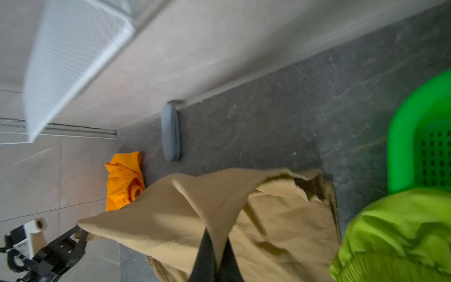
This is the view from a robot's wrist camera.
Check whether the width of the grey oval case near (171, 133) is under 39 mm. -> no
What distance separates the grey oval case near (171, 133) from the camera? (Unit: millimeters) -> 455 mm
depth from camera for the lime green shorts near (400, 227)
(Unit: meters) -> 0.143 m
